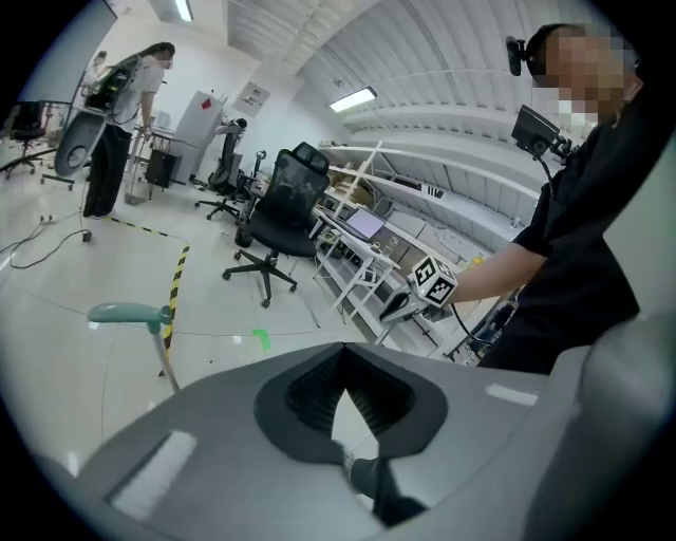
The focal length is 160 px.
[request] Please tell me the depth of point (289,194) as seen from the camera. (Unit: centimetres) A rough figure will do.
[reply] 125 centimetres
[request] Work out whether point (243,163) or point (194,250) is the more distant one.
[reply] point (243,163)
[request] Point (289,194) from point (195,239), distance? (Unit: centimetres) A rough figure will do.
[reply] 100 centimetres
